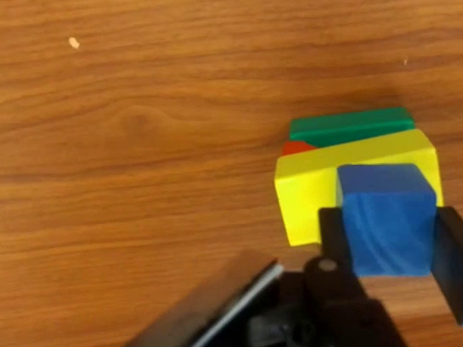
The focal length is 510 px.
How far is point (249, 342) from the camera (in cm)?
11.6
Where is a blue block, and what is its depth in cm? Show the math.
Location: (391, 234)
Edges: (342, 220), (434, 220)
Apparent size = 434 - 342 = 92 px
Real size ≈ 2.8 cm
Depth = focal length * real size / apparent size = 510 * 2.8 / 92 = 15.5 cm
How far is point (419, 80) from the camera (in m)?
0.258
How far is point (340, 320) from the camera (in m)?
0.098
